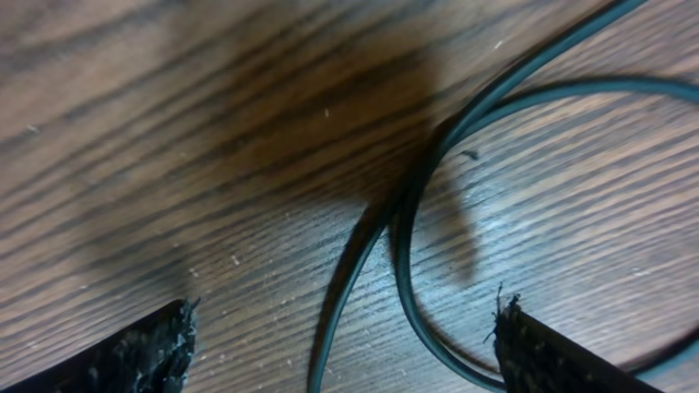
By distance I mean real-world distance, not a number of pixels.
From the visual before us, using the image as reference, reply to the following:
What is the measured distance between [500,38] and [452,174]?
3.3cm

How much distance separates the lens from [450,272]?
105 mm

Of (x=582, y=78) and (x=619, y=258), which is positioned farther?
(x=619, y=258)

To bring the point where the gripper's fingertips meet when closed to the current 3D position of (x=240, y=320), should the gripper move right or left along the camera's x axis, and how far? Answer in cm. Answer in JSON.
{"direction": "left", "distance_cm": 3.3}

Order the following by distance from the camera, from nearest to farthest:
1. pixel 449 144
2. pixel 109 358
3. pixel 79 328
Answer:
1. pixel 109 358
2. pixel 449 144
3. pixel 79 328

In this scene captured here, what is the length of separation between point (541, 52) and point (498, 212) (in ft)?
0.13

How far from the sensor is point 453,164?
0.09m

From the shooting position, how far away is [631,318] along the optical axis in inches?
4.58

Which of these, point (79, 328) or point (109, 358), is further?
point (79, 328)

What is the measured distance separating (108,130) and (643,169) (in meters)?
0.14

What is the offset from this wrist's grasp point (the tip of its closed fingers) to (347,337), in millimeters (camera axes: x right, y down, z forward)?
(0, 12, 19)

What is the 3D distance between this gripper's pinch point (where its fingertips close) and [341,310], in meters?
0.01

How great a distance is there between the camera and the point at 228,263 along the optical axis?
0.10 meters

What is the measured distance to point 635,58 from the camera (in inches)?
3.20

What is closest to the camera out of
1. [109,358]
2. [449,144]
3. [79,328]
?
[109,358]

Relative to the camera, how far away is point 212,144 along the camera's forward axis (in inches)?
3.37

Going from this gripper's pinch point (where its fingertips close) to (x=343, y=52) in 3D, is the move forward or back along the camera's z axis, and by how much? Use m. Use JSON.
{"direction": "back", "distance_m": 0.017}

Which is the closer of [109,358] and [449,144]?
[109,358]

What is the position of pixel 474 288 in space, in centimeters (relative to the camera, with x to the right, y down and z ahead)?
(3.8, 2.8, 10.8)

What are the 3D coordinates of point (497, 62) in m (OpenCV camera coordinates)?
(0.033, -0.031, 0.080)

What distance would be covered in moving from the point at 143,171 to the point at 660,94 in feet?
0.42

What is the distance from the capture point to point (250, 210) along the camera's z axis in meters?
0.09

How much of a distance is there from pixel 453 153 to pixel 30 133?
102mm

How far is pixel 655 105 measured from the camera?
0.09 meters

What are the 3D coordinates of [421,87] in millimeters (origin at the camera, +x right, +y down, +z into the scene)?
(16, -25, 82)

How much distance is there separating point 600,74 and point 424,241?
0.193 ft

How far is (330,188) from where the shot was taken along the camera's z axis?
92 millimetres
